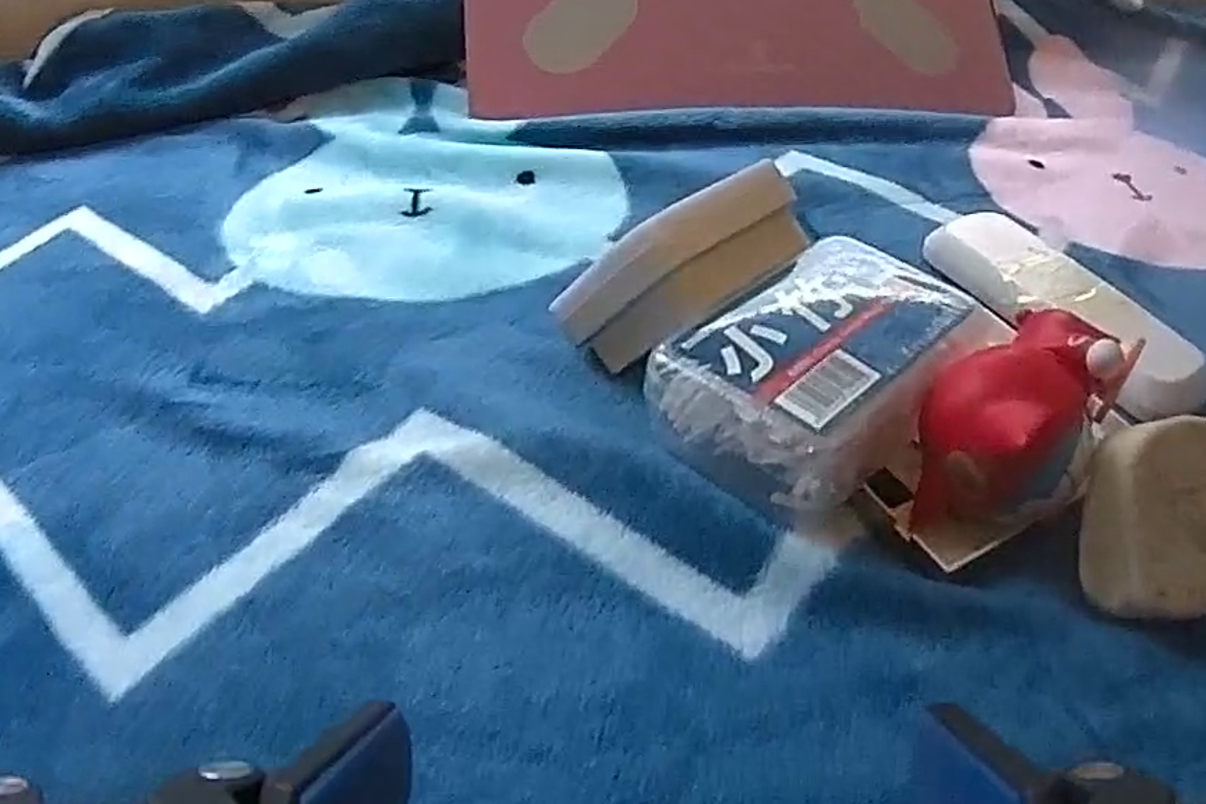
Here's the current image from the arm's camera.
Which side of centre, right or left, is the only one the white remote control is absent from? left
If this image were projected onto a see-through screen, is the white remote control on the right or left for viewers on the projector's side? right
